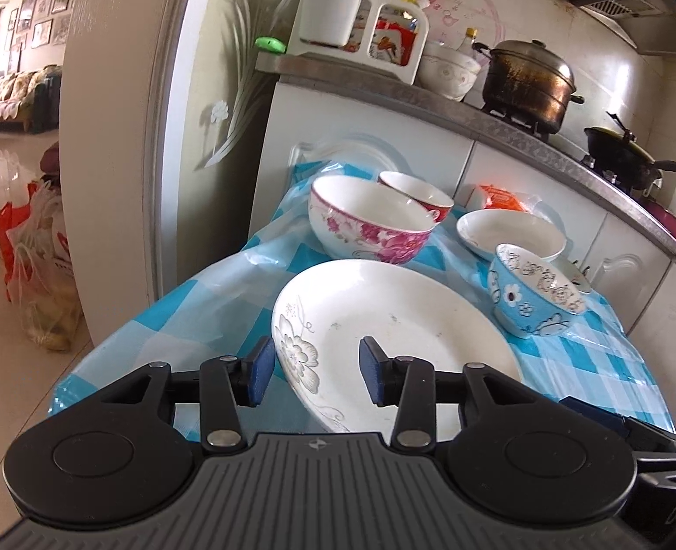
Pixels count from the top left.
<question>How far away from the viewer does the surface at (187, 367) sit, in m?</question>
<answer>0.178 m</answer>
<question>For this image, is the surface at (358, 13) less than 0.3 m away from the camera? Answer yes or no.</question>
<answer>no</answer>
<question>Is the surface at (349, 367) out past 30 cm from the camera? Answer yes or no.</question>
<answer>no</answer>
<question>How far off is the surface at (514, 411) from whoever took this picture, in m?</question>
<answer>0.065 m</answer>
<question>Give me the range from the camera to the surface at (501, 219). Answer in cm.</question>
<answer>51.5 cm</answer>
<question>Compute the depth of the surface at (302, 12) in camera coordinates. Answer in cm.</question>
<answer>43.8 cm</answer>
